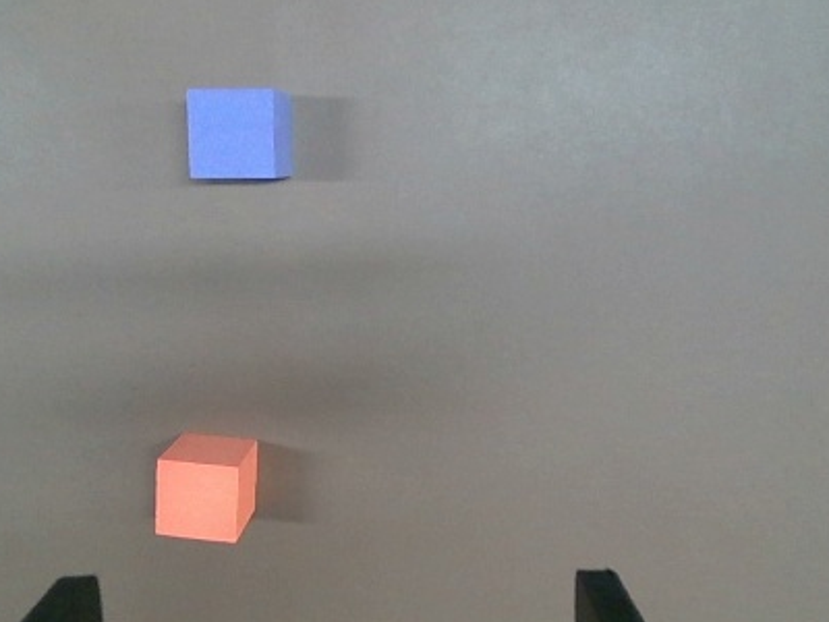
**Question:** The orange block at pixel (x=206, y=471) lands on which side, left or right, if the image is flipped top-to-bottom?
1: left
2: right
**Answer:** 1: left

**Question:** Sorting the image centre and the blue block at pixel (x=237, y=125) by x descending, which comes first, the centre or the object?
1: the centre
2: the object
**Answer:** 1: the centre

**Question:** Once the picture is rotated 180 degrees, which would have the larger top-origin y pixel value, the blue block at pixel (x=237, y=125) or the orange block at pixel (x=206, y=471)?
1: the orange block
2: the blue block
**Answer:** 2: the blue block

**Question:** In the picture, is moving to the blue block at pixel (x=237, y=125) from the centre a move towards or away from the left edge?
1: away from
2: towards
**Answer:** 2: towards

